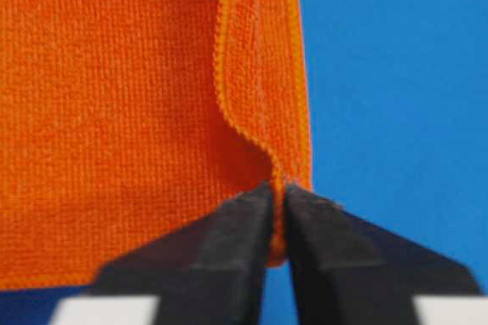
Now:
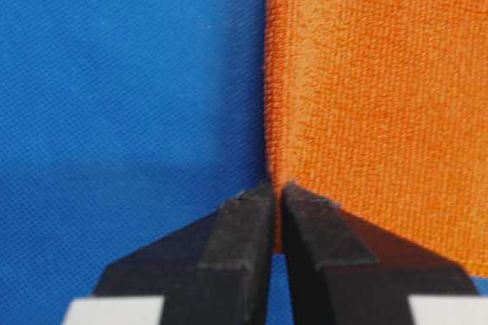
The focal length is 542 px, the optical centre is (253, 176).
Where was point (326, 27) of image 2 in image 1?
out of view
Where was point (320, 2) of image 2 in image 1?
out of view
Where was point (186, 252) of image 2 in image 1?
on the gripper
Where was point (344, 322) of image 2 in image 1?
on the gripper
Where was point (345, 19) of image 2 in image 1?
out of view
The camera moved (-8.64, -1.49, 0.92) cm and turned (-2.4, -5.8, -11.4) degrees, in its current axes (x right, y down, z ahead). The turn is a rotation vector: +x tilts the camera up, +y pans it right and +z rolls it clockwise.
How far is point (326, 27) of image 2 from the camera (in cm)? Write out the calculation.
In image 1: out of view, so can't triangulate
Depth ≈ 16.7 cm
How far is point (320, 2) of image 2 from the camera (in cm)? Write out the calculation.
In image 1: out of view, so can't triangulate
Depth ≈ 16.7 cm
